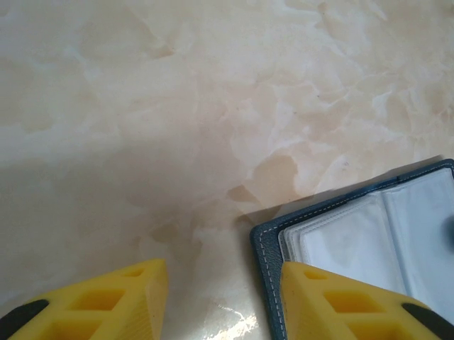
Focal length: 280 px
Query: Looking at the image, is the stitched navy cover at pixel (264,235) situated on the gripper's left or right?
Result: right
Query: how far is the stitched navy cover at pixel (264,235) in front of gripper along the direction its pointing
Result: approximately 2.7 centimeters
